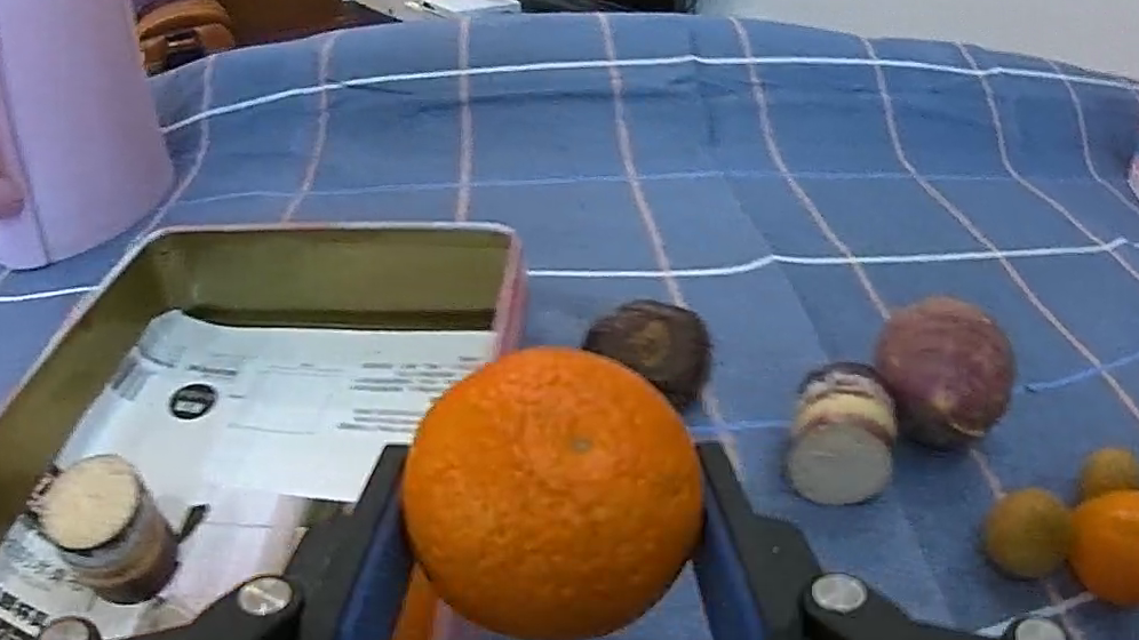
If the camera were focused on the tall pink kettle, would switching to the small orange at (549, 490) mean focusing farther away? no
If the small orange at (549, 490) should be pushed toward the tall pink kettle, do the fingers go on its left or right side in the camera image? right
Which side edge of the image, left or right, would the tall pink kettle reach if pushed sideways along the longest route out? right
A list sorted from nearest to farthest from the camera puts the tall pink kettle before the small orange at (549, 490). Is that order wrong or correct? wrong
